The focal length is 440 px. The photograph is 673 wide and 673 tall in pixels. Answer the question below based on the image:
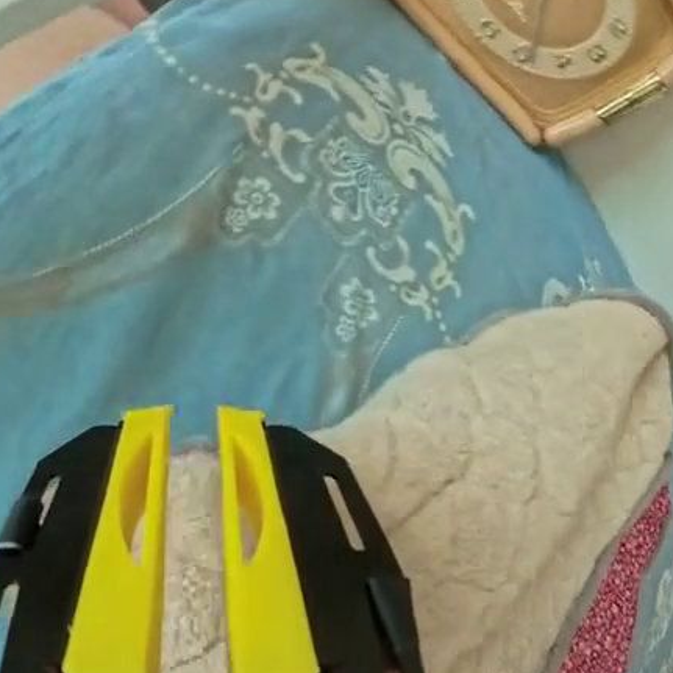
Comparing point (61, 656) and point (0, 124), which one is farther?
point (0, 124)

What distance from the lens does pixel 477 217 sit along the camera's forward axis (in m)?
0.41

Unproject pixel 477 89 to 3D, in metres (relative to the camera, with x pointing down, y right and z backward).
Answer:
(-0.306, 0.191, -0.519)

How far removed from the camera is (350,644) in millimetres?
62

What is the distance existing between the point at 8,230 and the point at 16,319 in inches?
1.87

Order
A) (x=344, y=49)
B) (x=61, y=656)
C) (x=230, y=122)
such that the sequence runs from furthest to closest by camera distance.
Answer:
(x=344, y=49) → (x=230, y=122) → (x=61, y=656)

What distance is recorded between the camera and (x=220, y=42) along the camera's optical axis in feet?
0.95

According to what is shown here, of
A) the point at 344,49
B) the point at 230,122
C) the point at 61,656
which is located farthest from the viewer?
the point at 344,49

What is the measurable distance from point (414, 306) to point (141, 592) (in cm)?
28.6

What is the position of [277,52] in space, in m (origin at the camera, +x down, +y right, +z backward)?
(-0.226, -0.030, -0.319)

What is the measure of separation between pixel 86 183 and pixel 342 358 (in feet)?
0.58

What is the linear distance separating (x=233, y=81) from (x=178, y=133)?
0.07 meters

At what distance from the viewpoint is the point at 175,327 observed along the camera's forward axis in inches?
8.34

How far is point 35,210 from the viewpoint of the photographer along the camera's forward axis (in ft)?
0.60

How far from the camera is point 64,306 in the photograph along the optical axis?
0.18m

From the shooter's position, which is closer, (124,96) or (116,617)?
(116,617)

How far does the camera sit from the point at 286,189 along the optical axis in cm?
28.2

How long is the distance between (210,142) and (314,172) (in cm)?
7.6

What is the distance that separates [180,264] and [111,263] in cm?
3.7

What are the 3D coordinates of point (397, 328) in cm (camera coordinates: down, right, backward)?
(-0.6, 4.2, -30.7)

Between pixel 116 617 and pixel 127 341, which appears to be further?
pixel 127 341

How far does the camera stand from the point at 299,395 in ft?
0.81

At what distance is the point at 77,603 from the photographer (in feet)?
0.18
